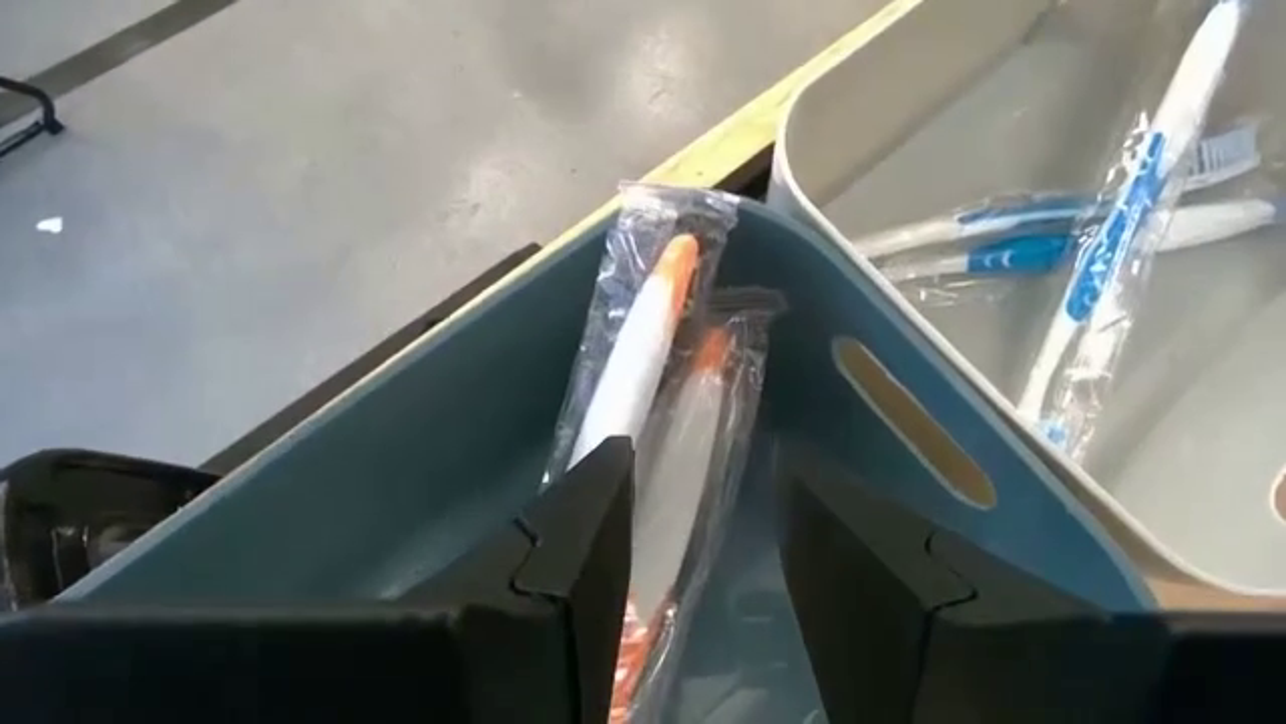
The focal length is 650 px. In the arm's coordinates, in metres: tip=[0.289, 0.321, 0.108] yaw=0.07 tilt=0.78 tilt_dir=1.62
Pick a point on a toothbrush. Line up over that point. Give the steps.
Toothbrush: pixel (1186, 101)
Spot straight below the gripper: (689, 527)
Offset right in the image ≈ 0.156 m
Offset up in the image ≈ 0.129 m
Image right, in the arm's axes = (cos(yaw), sin(yaw)) = (cos(0.07), sin(0.07)) = (0.998, 0.070)
Image up, in the arm's axes = (-sin(yaw), cos(yaw)) = (-0.070, 0.998)
Move = offset right × image right + offset up × image up = 0.156 × (0.998, 0.070) + 0.129 × (-0.070, 0.998) = (0.147, 0.140) m
Target = tip + move = (0.289, 0.321) + (0.147, 0.140) = (0.436, 0.461) m
Distance to move = √(0.147² + 0.140²) = 0.203 m
Lined up before the move (within 0.02 m)? 0.203 ≥ 0.02, so no
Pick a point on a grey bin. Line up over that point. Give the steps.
Grey bin: pixel (394, 479)
Spot straight below the gripper: (689, 527)
Offset right in the image ≈ -0.070 m
Offset up in the image ≈ 0.012 m
Image right, in the arm's axes = (cos(yaw), sin(yaw)) = (cos(0.07), sin(0.07)) = (0.998, 0.070)
Image up, in the arm's axes = (-sin(yaw), cos(yaw)) = (-0.070, 0.998)
Move = offset right × image right + offset up × image up = -0.070 × (0.998, 0.070) + 0.012 × (-0.070, 0.998) = (-0.071, 0.007) m
Target = tip + move = (0.289, 0.321) + (-0.071, 0.007) = (0.218, 0.328) m
Distance to move = √((-0.071)² + 0.007²) = 0.071 m
Lined up before the move (within 0.02 m)? 0.071 ≥ 0.02, so no
